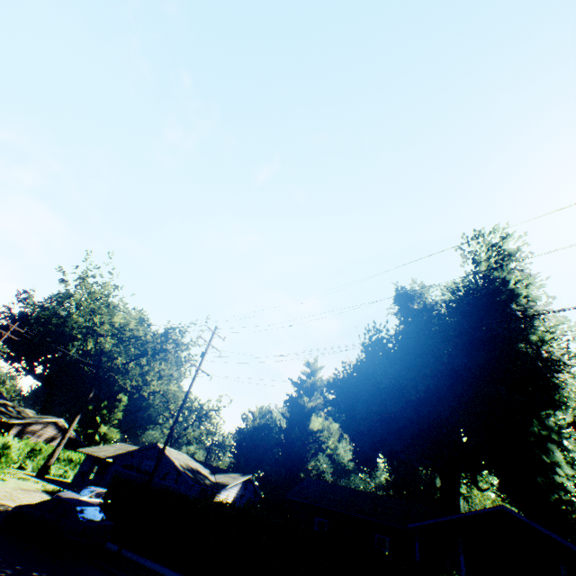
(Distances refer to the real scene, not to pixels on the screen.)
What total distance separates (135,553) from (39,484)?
2263 cm

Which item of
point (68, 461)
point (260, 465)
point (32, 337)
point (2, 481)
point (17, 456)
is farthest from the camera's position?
point (32, 337)

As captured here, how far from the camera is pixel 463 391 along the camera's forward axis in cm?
2300

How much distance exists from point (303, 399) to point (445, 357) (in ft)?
76.2

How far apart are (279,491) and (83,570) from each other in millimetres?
32568

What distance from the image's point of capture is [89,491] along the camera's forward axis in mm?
20484

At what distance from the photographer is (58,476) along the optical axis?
40.5 meters

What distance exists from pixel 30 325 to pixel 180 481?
62940mm

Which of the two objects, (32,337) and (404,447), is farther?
(32,337)

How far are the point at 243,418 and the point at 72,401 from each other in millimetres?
42570

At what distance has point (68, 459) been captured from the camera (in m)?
40.3

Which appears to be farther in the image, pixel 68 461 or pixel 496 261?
pixel 68 461

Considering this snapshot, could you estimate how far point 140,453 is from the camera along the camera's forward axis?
2898 centimetres

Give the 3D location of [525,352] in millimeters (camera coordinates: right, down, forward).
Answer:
(19737, 5356, 23969)

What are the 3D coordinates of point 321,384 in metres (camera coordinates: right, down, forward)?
(5.41, 15.52, 46.19)

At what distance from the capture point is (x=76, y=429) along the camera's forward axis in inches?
2383

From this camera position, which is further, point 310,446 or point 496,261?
point 310,446

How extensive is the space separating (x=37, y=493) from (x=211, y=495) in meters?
14.2

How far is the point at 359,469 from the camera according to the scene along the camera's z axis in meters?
36.4

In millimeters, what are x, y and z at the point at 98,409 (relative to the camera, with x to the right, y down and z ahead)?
(-42100, 26900, 64000)

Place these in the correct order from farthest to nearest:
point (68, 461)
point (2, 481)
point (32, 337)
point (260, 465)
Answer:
point (32, 337) > point (260, 465) > point (68, 461) > point (2, 481)

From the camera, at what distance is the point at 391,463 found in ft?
102

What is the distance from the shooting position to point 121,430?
228 ft
